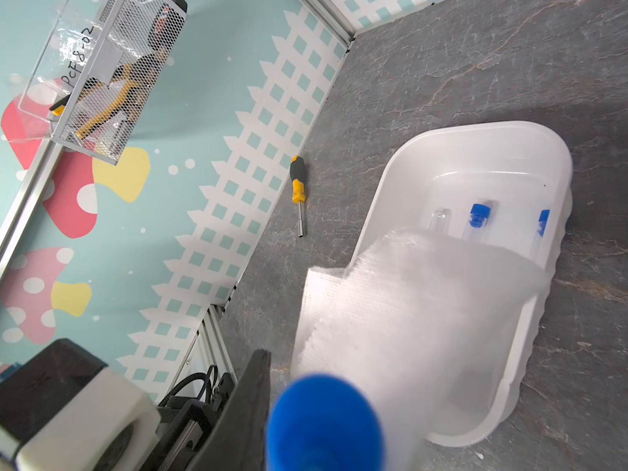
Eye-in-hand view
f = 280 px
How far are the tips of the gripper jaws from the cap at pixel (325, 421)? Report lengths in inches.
1.1
